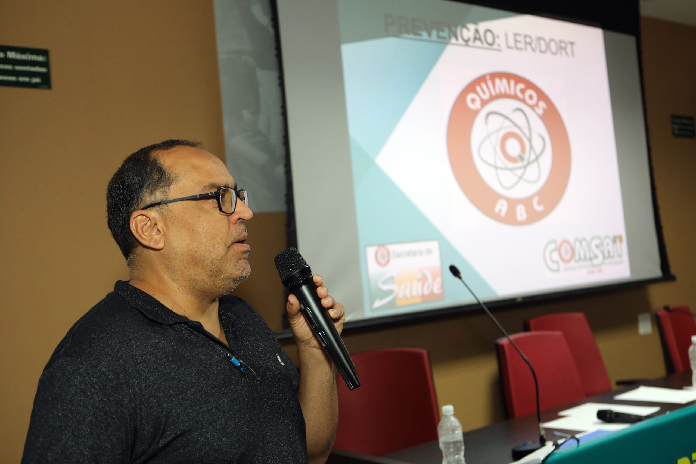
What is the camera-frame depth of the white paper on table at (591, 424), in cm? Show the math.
Edges: (542, 424), (629, 424)
Real size across the view: about 32.9 cm
Size in pixels = 629 - 542 = 87 px
Focal length: about 580 px
Depth = focal length * real size / size in pixels = 580 * 32.9 / 87 = 219.3 cm
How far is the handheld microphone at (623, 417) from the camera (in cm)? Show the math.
Edges: (596, 415), (644, 418)
Real size across the view: about 17.7 cm
Size in pixels = sqrt((644 - 596)^2 + (418 - 415)^2) = 48 px
Depth = focal length * real size / size in pixels = 580 * 17.7 / 48 = 213.9 cm
